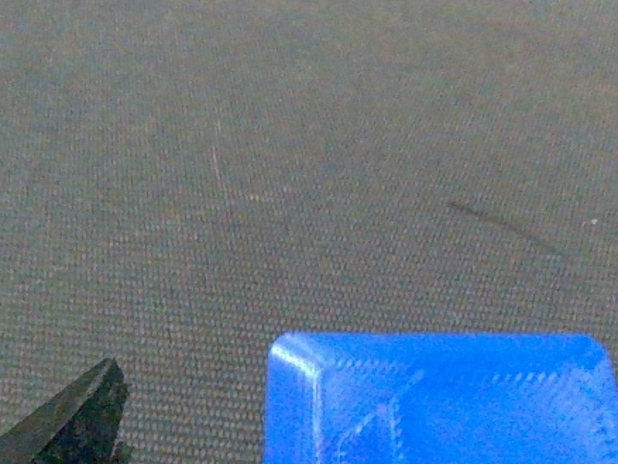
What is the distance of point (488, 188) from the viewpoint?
0.184 meters

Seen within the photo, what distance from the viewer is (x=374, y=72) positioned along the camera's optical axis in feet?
0.732

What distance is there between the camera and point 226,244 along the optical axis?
0.169 m

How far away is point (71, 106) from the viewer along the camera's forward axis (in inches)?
8.19

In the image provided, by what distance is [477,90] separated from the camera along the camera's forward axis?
0.217m

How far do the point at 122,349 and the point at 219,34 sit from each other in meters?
0.144

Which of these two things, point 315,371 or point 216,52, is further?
point 216,52

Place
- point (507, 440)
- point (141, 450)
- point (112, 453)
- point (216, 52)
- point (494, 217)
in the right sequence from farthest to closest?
1. point (216, 52)
2. point (494, 217)
3. point (141, 450)
4. point (112, 453)
5. point (507, 440)

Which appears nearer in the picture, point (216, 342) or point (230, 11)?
point (216, 342)

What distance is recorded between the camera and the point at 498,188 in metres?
0.184

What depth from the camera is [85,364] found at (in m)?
0.145

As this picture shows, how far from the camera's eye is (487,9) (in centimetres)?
25.6

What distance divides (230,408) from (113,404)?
0.047 meters

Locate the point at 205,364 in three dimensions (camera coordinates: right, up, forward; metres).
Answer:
(-0.026, -0.034, 0.144)

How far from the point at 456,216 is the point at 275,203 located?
56 mm

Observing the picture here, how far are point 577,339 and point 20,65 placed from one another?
0.727 ft

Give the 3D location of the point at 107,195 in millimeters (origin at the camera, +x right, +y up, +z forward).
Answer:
(-63, 11, 181)

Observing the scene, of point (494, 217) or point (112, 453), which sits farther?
point (494, 217)

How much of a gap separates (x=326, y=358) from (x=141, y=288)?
9.9 centimetres

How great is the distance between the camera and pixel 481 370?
2.85 inches

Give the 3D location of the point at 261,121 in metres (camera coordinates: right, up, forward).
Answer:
(-0.016, 0.039, 0.204)

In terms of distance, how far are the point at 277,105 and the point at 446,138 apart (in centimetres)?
6.2

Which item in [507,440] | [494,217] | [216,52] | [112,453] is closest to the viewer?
[507,440]
